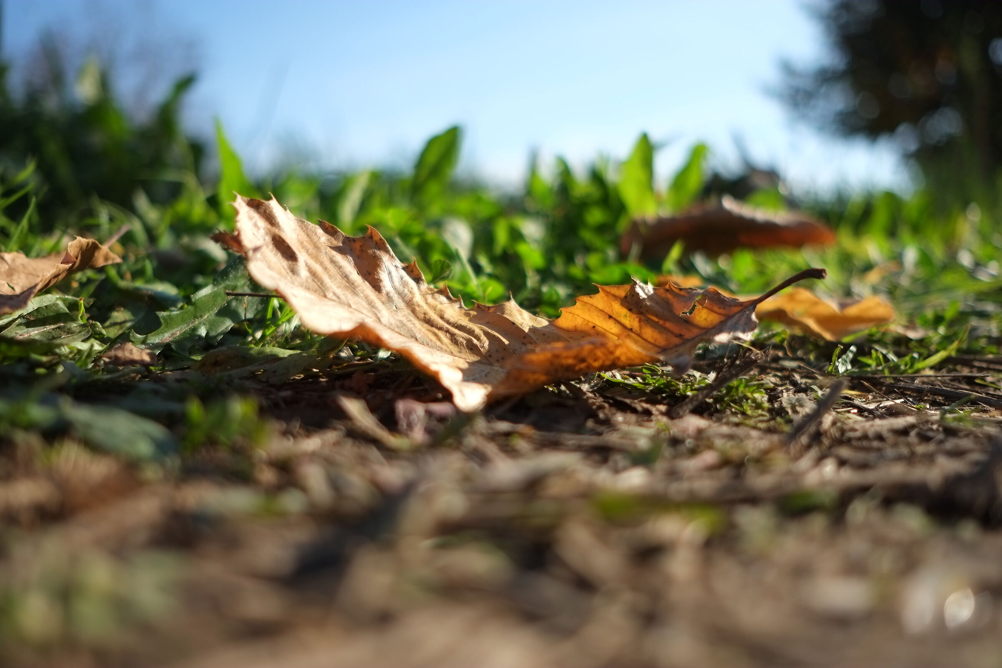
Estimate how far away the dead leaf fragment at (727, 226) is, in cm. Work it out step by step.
Edges: (621, 249), (829, 227)
Real size ≈ 8.8 cm
Size in the image = √((829 - 621)² + (249 - 227)²) = 209 px
Focal length ≈ 970 px
Distance from the camera = focal length · real size / size in the image = 970 · 8.8 / 209 = 40.8 cm
